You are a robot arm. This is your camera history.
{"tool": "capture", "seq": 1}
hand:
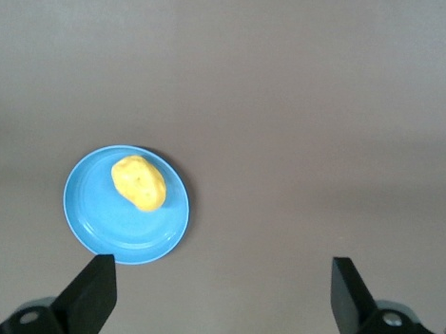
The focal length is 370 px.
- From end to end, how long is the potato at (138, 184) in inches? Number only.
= 3.5
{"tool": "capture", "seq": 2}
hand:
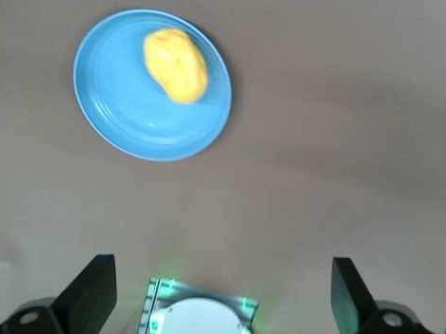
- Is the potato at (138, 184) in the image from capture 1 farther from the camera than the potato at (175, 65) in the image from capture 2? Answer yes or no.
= Yes.
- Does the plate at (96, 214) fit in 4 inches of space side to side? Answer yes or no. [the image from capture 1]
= No.
